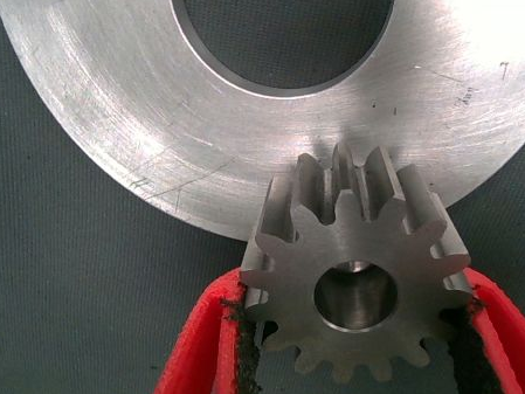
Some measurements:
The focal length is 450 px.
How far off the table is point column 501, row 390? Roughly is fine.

Its height is 6 centimeters.

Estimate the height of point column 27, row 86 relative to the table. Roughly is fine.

It's 0 centimeters up.

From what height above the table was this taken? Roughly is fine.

It's 11 centimeters up.

